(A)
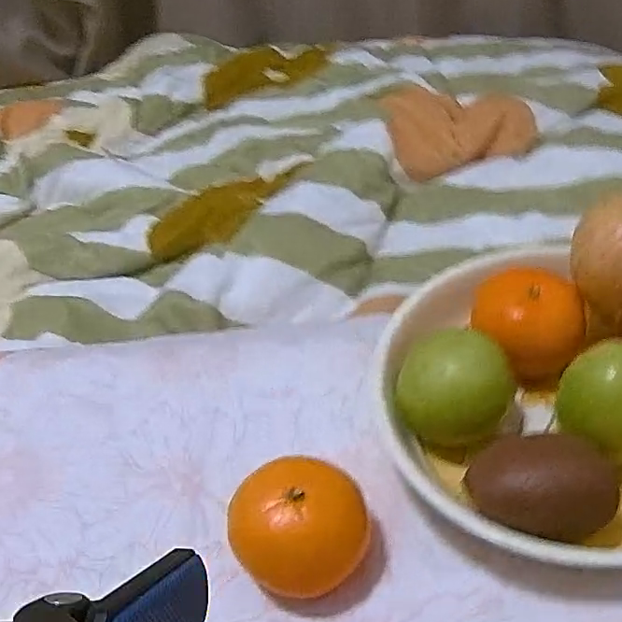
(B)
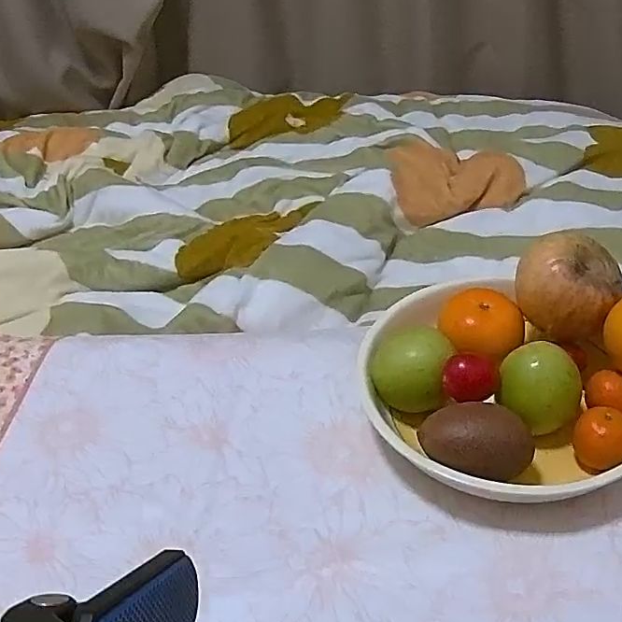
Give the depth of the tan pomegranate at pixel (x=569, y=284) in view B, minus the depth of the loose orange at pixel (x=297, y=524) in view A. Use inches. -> 6.2 inches.
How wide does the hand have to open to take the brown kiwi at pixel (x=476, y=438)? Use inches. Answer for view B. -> ~1.6 inches.
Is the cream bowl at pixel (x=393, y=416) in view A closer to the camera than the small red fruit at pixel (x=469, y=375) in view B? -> Yep.
